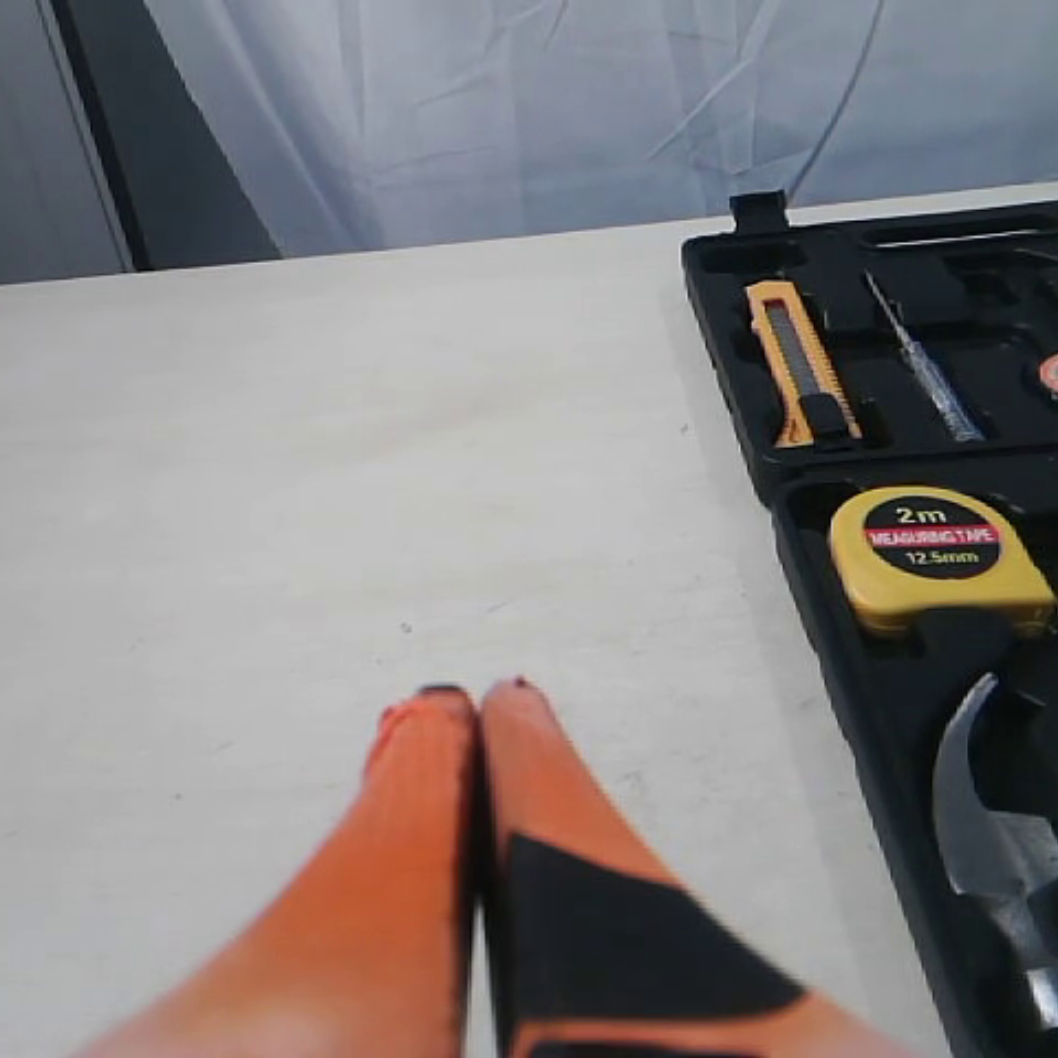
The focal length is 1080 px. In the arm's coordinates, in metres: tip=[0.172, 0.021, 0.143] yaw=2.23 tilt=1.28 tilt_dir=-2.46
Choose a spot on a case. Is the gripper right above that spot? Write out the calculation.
Case: at (746, 378)
Going straight down, the gripper lands: below the image
Offset right in the image ≈ 0.116 m
Offset up in the image ≈ 0.349 m
Image right, in the arm's axes = (cos(yaw), sin(yaw)) = (cos(2.23), sin(2.23)) = (-0.612, 0.790)
Image up, in the arm's axes = (-sin(yaw), cos(yaw)) = (-0.790, -0.612)
Move = offset right · image right + offset up · image up = 0.116 · (-0.612, 0.790) + 0.349 · (-0.790, -0.612) = (-0.347, -0.122) m
Target = tip + move = (0.172, 0.021) + (-0.347, -0.122) = (-0.175, -0.101) m
Length of the move = √((-0.347)² + (-0.122)²) = 0.368 m
Lined up (within 0.02 m)? 0.368 ≥ 0.02, so no
